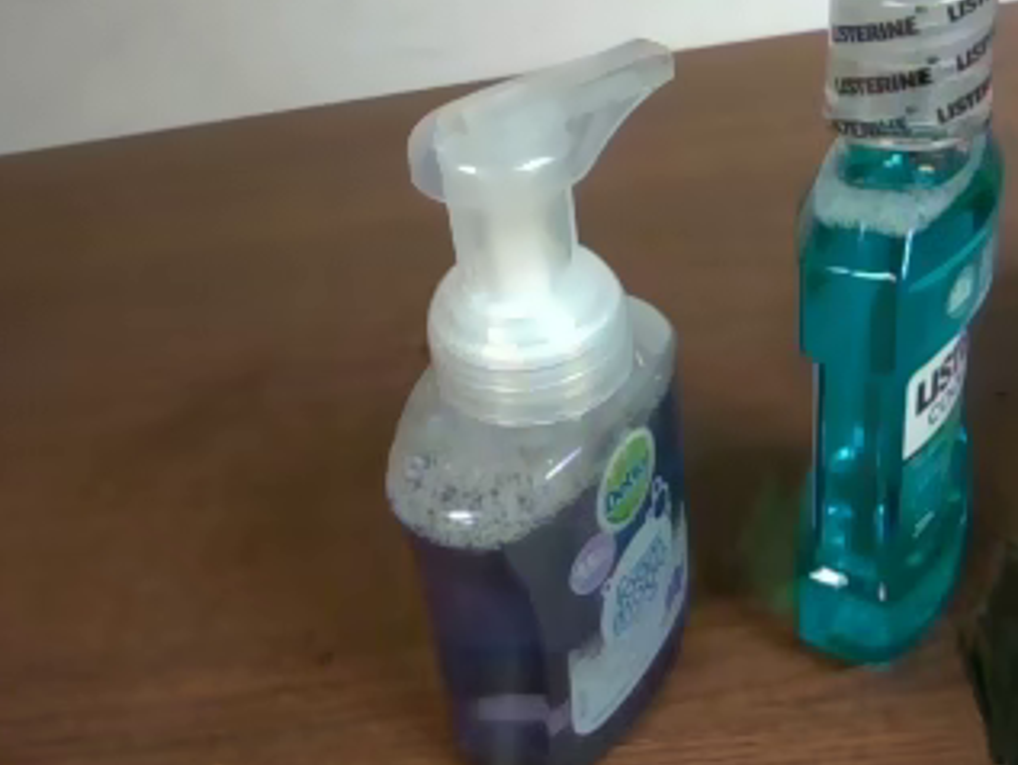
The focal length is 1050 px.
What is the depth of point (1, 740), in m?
0.285
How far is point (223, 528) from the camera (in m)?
0.342
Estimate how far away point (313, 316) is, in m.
0.441
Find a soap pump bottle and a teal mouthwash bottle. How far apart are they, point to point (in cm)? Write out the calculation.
Soap pump bottle: at (544, 490), depth ≈ 20.3 cm
Teal mouthwash bottle: at (900, 345), depth ≈ 21.1 cm
Offset in the image plane ≈ 7.8 cm
Depth offset = 21.1 - 20.3 = 0.8 cm
Straight-line distance = √(offset in the image plane² + depth offset²) = √(7.8² + 0.8²) = 7.8 cm
